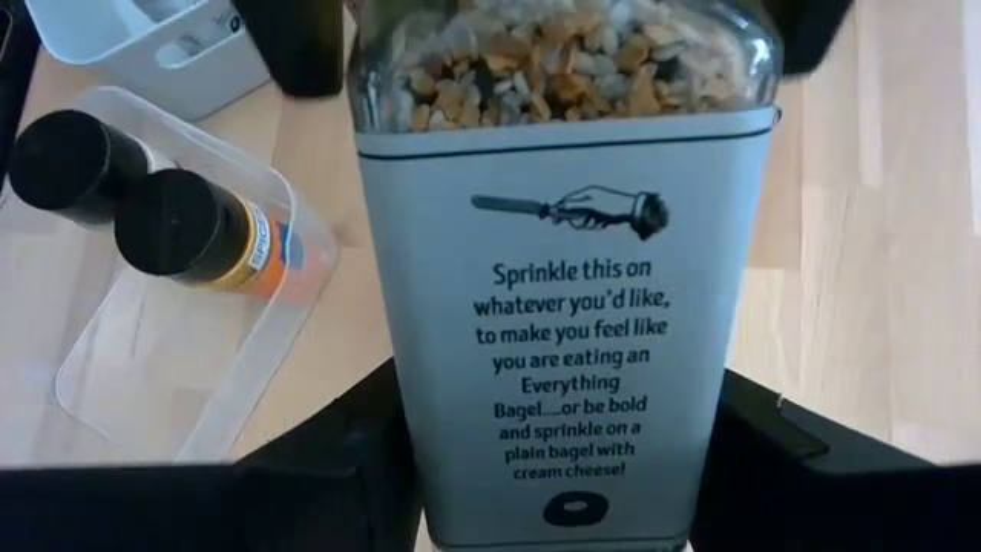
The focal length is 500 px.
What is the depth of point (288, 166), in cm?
32.2
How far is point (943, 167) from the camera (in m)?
0.291
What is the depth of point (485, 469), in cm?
7.0
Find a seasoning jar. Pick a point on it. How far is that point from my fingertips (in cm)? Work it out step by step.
Where the fingertips would meet: at (536, 360), depth: about 10.9 cm
Seasoning jar: at (80, 161), depth: about 20.4 cm
Ahead = object depth - fingertip depth = 20.4 - 10.9 = 9.5 cm
Right of the fingertips: about -18.0 cm
Down from the fingertips: about -6.6 cm
Straight-line distance = sqrt(ahead^2 + right^2 + down^2) = sqrt(9.5^2 + (-18.0)^2 + (-6.6)^2) = 21.4 cm
